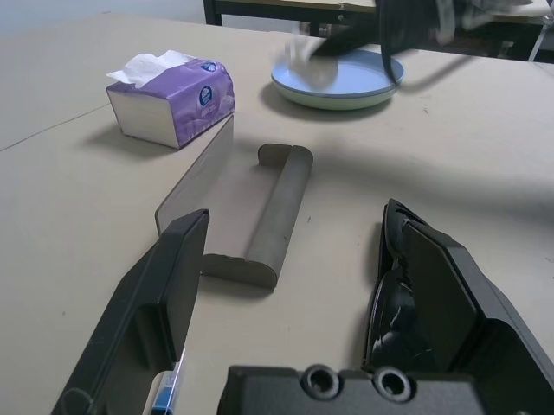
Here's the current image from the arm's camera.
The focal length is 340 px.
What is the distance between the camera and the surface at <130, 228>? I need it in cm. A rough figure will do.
About 30 cm.
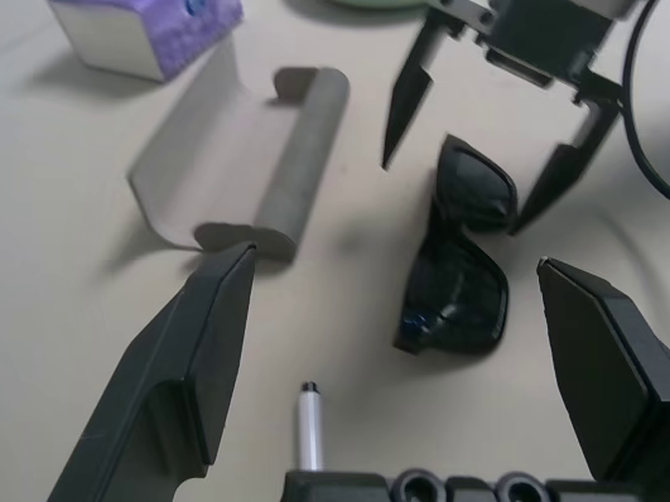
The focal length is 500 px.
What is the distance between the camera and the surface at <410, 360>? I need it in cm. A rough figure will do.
About 24 cm.
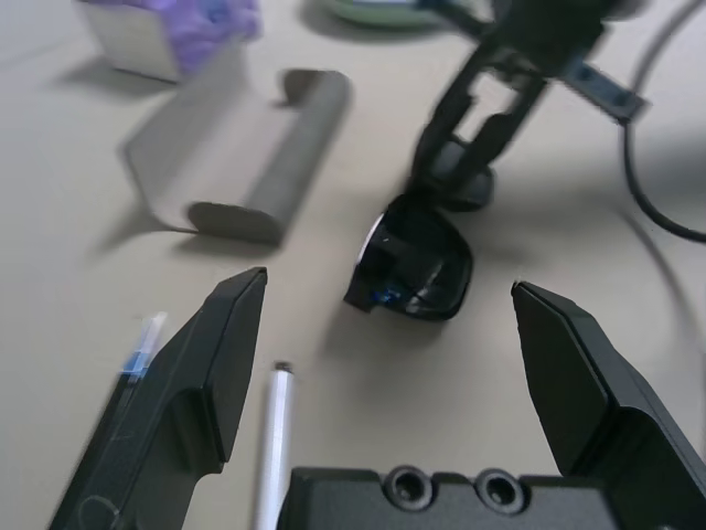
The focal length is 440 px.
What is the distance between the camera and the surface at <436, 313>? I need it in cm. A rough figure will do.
About 20 cm.
